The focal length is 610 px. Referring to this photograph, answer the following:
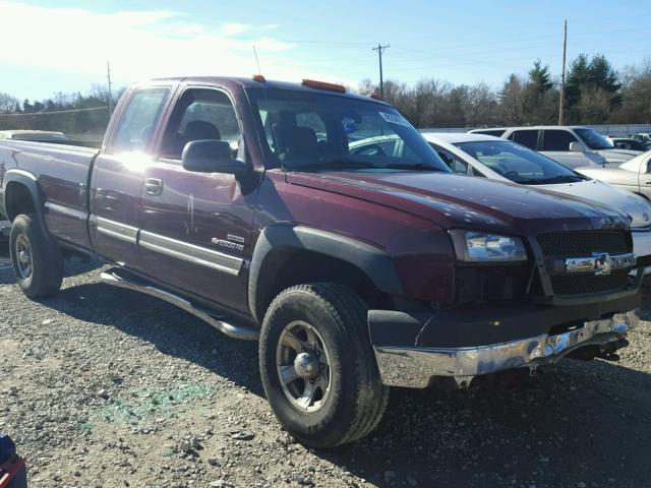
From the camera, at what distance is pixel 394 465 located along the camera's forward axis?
3164 millimetres

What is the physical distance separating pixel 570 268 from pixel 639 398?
64.9 inches

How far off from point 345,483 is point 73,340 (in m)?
2.94

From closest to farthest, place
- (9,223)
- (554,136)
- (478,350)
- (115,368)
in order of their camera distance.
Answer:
(478,350) → (115,368) → (9,223) → (554,136)

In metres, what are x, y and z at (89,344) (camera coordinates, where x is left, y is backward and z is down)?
(1.88, -4.87, 0.80)

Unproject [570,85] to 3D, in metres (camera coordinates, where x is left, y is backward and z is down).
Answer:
(-25.17, -62.88, -16.27)

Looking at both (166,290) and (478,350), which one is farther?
(166,290)

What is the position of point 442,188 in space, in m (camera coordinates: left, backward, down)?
(-0.64, -3.34, -0.30)

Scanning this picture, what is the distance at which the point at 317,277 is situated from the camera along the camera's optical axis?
3.50 meters

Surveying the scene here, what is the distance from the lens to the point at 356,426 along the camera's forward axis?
9.87 ft

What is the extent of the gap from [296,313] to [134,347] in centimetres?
214

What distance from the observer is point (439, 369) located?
273 centimetres

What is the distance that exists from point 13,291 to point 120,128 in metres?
2.65

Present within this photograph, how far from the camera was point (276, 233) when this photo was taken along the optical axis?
3363mm

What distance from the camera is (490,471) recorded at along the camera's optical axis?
3.11m

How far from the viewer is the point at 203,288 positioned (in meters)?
4.04

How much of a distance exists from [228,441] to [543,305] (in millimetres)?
1830

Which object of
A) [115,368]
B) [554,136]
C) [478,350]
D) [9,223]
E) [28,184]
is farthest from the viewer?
[554,136]

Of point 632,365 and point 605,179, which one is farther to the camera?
point 605,179

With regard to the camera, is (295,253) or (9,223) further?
(9,223)

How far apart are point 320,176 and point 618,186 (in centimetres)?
620

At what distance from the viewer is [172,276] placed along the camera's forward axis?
4.28 metres

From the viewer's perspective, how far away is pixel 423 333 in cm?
272
